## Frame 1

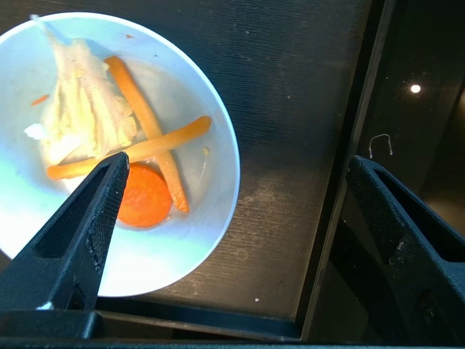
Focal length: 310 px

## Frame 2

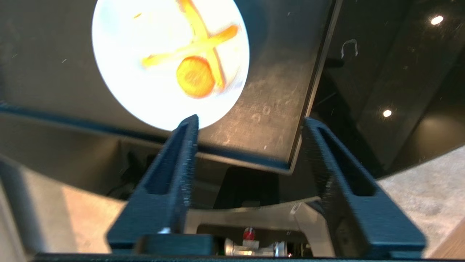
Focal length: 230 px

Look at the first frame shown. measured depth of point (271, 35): 15.6 cm
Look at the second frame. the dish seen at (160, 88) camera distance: 22.1 cm
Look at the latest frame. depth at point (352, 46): 19.2 cm
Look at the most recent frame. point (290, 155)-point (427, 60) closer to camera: Point (427, 60)
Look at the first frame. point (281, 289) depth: 19.6 cm
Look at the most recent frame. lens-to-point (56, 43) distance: 23.6 cm
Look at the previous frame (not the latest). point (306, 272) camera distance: 19.3 cm
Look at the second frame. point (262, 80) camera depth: 21.5 cm
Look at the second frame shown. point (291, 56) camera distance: 20.1 cm
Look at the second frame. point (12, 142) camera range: 31.1 cm
